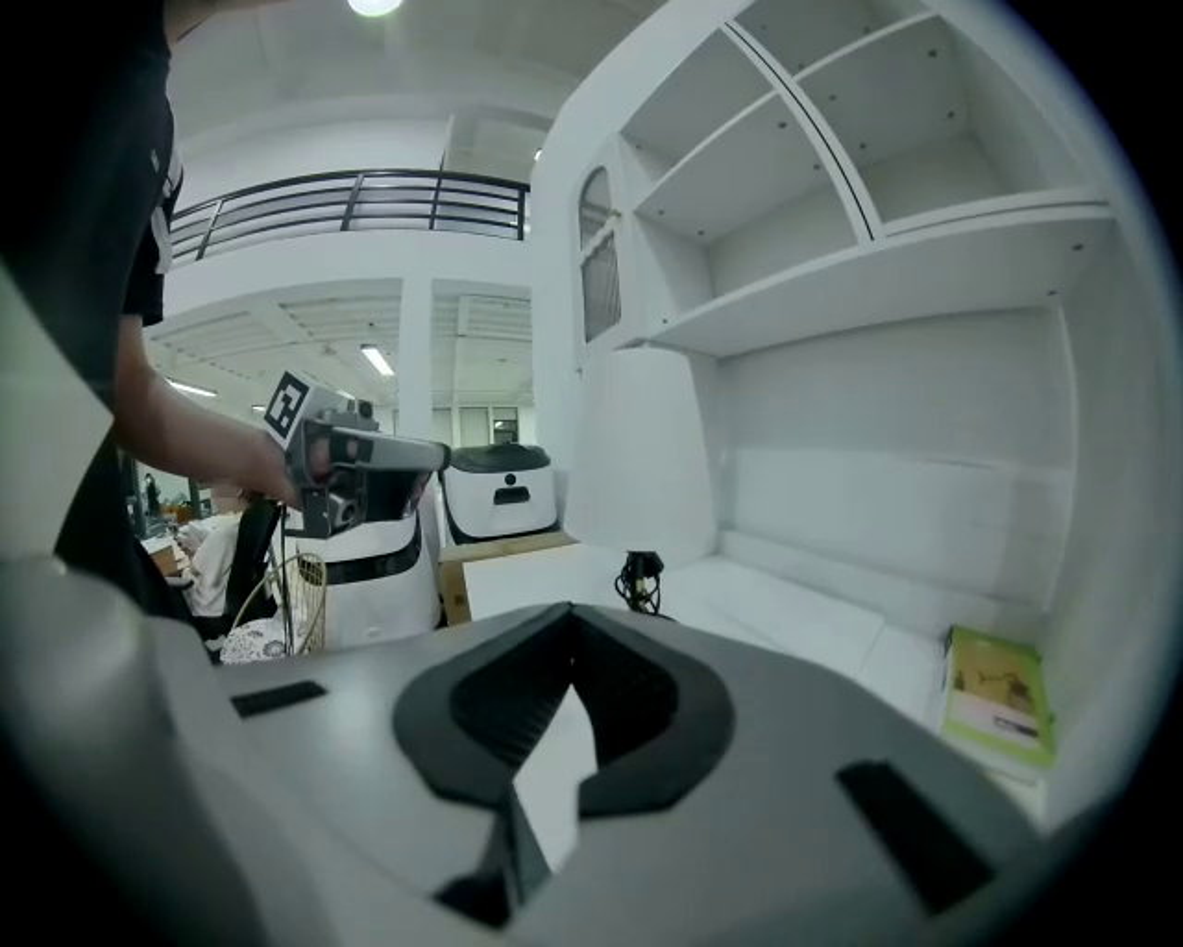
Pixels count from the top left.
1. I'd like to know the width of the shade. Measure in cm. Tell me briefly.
Maybe 12.1cm.
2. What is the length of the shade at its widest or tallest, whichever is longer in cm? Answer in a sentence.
I'd say 17.3cm.
